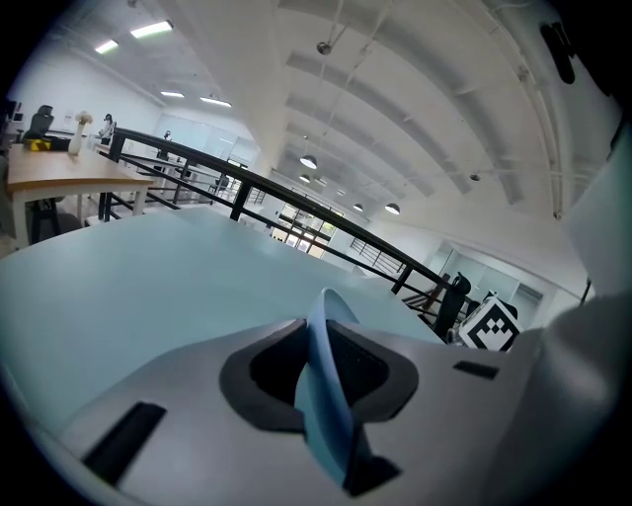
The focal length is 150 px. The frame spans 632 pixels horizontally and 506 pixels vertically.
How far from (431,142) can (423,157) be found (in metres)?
0.565

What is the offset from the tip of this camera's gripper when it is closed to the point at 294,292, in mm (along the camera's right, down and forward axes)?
(-65, 63, 278)

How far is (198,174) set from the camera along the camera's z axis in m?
2.672

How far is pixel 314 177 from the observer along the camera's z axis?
6.397m

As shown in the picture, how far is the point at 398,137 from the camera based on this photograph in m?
2.936

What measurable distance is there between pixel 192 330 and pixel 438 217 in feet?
19.632

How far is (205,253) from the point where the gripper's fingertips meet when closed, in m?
0.364

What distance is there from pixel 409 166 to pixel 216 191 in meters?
5.255

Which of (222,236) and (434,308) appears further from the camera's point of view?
(434,308)

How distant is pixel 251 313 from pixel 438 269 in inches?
226.47

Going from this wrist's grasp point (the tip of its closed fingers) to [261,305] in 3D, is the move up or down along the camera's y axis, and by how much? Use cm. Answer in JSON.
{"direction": "down", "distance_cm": 6.2}

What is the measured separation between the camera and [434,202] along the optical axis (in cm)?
436.2

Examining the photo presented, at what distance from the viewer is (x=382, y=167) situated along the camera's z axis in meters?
4.307

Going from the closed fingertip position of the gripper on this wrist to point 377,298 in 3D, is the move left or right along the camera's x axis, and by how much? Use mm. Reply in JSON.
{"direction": "right", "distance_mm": 276}

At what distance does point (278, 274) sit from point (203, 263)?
20.8 centimetres

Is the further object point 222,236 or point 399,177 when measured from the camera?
point 399,177

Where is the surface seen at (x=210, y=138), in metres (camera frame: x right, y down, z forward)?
(-3.522, -3.690, 3.690)

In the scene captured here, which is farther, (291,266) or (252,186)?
(252,186)

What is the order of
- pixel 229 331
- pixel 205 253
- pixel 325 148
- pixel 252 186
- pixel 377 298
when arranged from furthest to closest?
pixel 325 148
pixel 252 186
pixel 377 298
pixel 205 253
pixel 229 331

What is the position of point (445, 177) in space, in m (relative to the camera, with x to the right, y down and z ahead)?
(3.643, -2.008, 3.156)

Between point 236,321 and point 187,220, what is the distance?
42.7cm

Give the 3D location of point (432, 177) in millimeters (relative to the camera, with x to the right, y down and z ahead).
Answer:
(3422, -2111, 3495)

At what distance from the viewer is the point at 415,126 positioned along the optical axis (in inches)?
93.52

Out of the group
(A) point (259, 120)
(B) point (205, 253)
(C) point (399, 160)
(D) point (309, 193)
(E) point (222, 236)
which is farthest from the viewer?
(D) point (309, 193)

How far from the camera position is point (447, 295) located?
0.989m

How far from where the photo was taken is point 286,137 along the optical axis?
478.4cm

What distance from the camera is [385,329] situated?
405 millimetres
